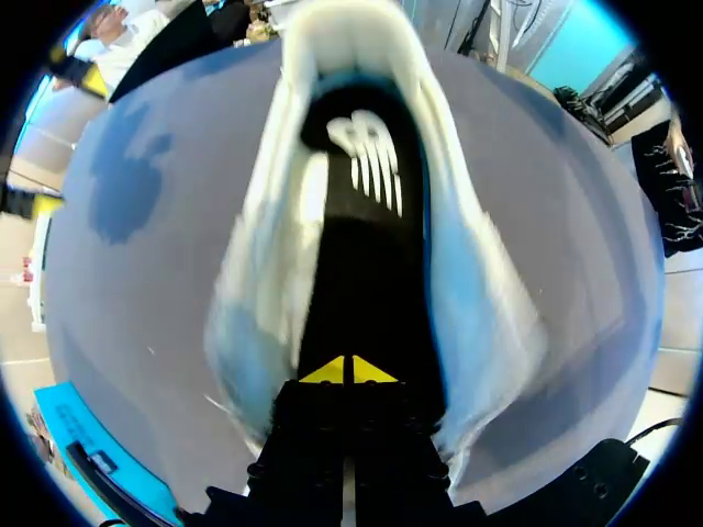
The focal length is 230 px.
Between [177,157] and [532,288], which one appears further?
[177,157]

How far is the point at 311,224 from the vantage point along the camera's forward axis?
159mm

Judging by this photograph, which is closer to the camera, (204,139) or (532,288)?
(532,288)

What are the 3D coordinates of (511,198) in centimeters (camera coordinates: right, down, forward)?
(13.5, -5.9, 15.4)

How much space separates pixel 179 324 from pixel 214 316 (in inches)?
1.65

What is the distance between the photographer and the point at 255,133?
16.7 cm

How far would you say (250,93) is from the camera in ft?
0.567

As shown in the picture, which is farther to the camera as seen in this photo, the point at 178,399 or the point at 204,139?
the point at 204,139

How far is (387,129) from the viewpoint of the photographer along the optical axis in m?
0.166

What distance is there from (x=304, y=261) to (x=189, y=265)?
101 mm

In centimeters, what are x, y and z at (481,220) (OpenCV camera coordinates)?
(9.8, -3.6, 15.1)

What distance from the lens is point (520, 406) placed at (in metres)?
0.136

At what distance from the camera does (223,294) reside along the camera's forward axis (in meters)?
0.155

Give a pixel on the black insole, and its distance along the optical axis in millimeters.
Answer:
(363,254), 154 millimeters

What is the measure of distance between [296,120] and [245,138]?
48 mm

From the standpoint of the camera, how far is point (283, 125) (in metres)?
0.165

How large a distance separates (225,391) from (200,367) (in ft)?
0.097

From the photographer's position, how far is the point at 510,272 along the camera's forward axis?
0.148m
